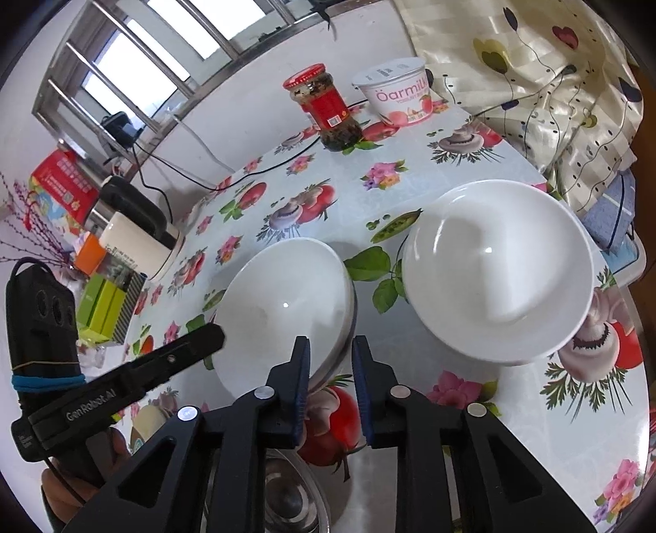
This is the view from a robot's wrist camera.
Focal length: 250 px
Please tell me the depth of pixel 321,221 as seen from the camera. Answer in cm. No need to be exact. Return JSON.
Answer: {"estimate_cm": 29}
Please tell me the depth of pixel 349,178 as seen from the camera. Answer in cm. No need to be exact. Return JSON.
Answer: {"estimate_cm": 30}
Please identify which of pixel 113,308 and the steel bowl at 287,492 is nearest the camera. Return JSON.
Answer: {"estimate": "steel bowl at 287,492"}
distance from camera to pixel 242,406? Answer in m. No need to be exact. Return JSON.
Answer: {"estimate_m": 0.07}
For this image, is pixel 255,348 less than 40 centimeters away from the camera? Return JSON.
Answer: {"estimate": true}
